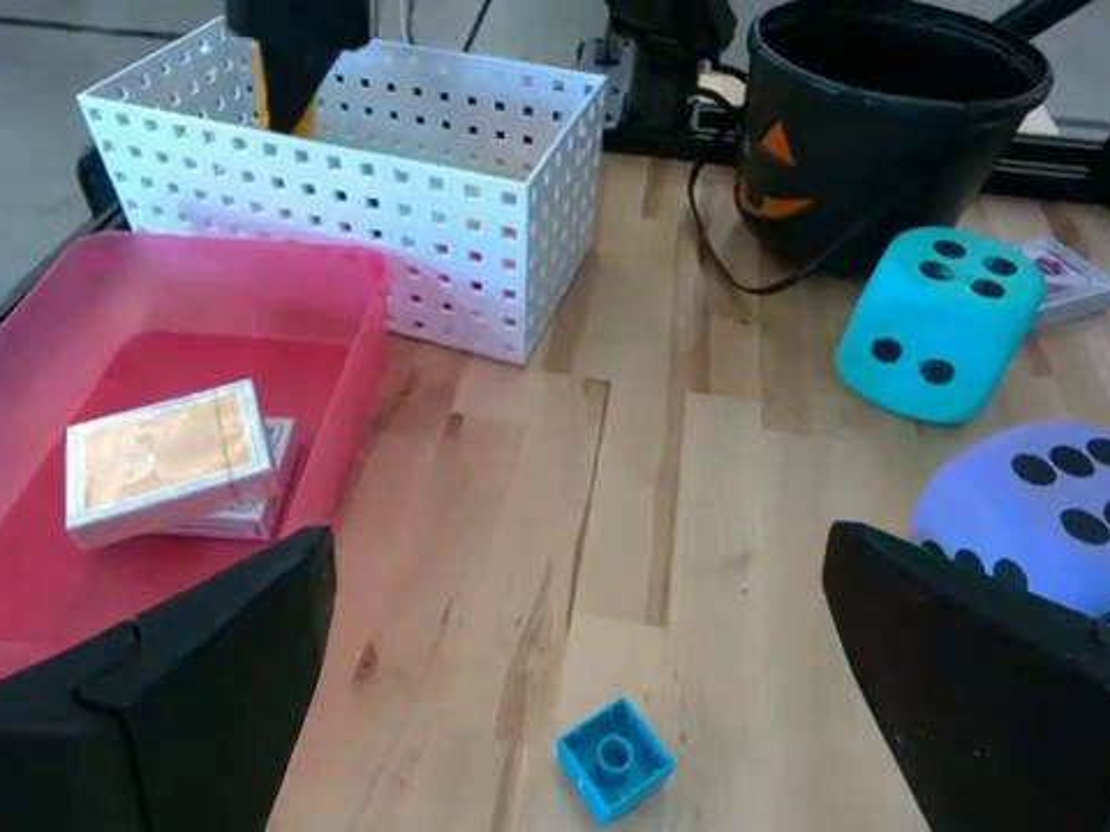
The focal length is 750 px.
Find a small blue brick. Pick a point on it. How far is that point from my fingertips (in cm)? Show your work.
Where the fingertips would meet: at (587, 553), depth ~ 11.0 cm
Small blue brick: at (616, 759), depth ~ 28.5 cm
Forward = object depth - fingertip depth = 28.5 - 11.0 = 17.5 cm
Right of the fingertips ~ 2.8 cm
Down from the fingertips ~ 10.9 cm
Distance = sqrt(forward**2 + right**2 + down**2) = sqrt(17.5**2 + 2.8**2 + 10.9**2) = 20.8 cm
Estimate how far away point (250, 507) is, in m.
0.35
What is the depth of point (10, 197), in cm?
225.4
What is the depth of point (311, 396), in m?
0.43
